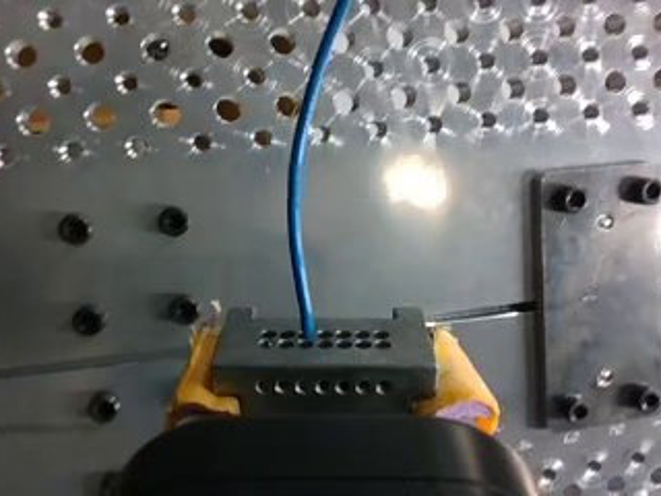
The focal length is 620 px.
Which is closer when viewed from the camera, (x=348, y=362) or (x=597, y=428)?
(x=348, y=362)

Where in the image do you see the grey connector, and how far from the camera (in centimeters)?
(325, 346), 12.0 centimeters

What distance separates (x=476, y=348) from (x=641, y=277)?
2.68 inches

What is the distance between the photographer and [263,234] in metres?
0.212

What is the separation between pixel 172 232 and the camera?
202mm

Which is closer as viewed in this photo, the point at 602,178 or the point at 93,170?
the point at 93,170

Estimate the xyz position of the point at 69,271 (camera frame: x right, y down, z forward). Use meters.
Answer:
(-0.085, 0.008, 0.200)

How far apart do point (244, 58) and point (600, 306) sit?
0.158 m

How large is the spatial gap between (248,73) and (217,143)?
0.025m

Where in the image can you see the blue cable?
(296,187)

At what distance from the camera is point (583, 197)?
0.740 feet

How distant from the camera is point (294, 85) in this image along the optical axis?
0.208 m

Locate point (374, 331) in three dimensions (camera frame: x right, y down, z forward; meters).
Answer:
(0.009, 0.017, 0.123)

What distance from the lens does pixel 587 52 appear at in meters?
0.227

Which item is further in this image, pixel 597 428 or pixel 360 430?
pixel 597 428

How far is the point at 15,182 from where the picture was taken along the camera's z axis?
7.62 inches

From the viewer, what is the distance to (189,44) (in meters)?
0.199

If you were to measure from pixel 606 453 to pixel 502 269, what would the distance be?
0.091m

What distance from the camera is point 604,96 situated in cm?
23.1
